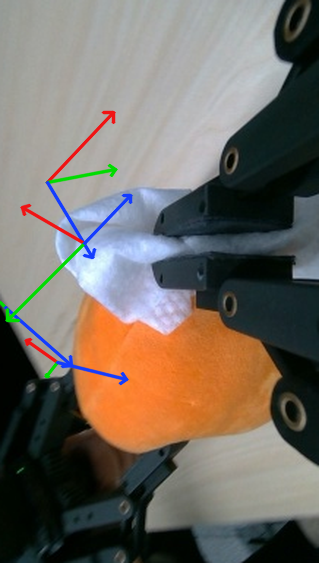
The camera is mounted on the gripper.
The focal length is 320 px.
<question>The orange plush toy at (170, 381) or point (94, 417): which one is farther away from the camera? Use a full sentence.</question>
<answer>Comparing how far the orange plush toy at (170, 381) and point (94, 417) are from the camera, the farther is point (94, 417).</answer>
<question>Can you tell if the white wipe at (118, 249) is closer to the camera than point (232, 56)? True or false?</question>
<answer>true</answer>
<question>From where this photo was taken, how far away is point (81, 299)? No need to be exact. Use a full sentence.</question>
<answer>Point (81, 299) appears at a camera distance of 37 cm.</answer>
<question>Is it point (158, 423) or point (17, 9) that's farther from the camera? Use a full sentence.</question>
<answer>From the camera's viewpoint, the farther of point (158, 423) and point (17, 9) is point (17, 9).</answer>
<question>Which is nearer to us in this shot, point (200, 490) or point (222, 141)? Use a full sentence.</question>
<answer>Measured from the camera, the closer of point (200, 490) and point (222, 141) is point (222, 141).</answer>
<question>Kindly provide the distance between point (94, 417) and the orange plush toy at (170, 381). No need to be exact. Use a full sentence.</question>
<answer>From point (94, 417) to the orange plush toy at (170, 381) it is 5 cm.</answer>
